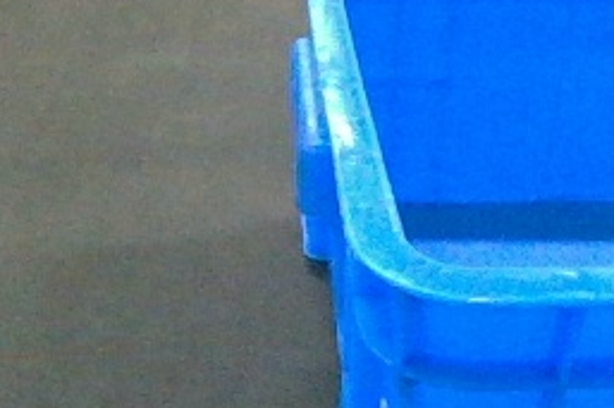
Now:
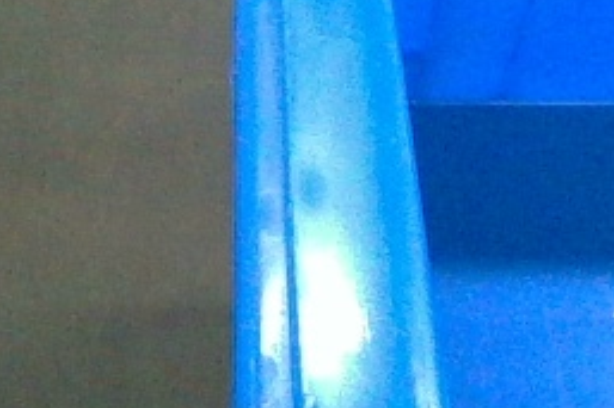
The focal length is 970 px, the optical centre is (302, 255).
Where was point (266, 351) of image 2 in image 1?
moved
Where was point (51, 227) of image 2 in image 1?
[147, 191]
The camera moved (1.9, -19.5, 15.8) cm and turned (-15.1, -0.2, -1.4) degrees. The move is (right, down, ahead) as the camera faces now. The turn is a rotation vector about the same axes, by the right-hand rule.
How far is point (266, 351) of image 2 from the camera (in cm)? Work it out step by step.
Same point in image 1: it moved, so can't triangulate
Depth by eye ≈ 10.5 cm
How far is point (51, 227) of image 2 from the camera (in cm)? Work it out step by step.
Same point in image 1: (147, 191)
Lens distortion: small
Corrected for the turn = (147, 191) rotated by (15.1, 0.2, 1.4) degrees = (147, -81)
Shift in y = -81 − 227 = -308 px
Pixels from centre = -81 − 255 = -336 px
Depth = (focal length × move down − pixels from centre × move ahead) / shift = (970 × (-19.5) − (-336) × 15.8) / (-308) = (-18915 − (-5308.8)) / (-308) = -13606.2 / (-308) = 44.2 cm
